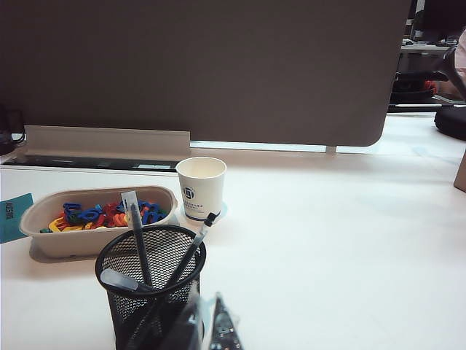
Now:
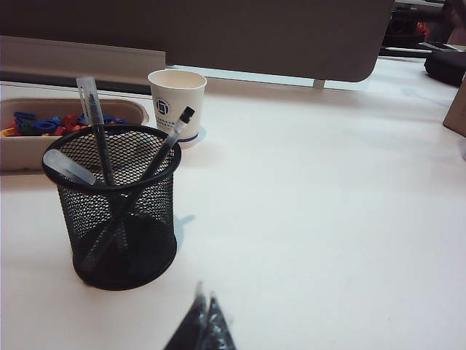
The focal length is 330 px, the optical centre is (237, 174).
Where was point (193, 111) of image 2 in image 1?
[215, 215]
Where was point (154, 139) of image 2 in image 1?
[183, 237]
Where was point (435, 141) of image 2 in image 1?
[446, 204]
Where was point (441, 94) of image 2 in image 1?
[452, 151]
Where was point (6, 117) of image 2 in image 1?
[56, 207]
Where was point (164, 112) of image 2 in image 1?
[190, 197]
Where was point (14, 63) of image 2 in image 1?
[59, 148]
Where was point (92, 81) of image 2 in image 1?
[133, 193]
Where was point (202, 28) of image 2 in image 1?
[221, 109]
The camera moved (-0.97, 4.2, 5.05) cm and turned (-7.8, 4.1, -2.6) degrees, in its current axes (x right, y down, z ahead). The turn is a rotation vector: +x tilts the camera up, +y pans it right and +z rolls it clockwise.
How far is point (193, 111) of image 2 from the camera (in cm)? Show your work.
Match in image 1: (215, 215)
Lens distortion: small
Without the rotation = (215, 215) rotated by (7.8, -4.1, 2.6) degrees = (191, 168)
Shift in y = 168 − 111 = 57 px
Pixels from centre = 168 − 174 = -6 px
Depth = (focal length × move down − pixels from centre × move ahead) ÷ shift = (330 × 4.2 − (-6) × 5.05) ÷ 57 = (1386 − (-30.3)) ÷ 57 = 1416.3 ÷ 57 = 24.8 cm
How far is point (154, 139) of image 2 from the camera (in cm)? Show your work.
Match in image 1: (183, 237)
Lens distortion: small
Without the rotation = (183, 237) rotated by (7.8, -4.1, 2.6) degrees = (158, 189)
Shift in y = 189 − 139 = 50 px
Pixels from centre = 189 − 174 = 15 px
Depth = (focal length × move down − pixels from centre × move ahead) ÷ shift = (330 × 4.2 − 15 × 5.05) ÷ 50 = (1386 − 75.75) ÷ 50 = 1310.25 ÷ 50 = 26.2 cm
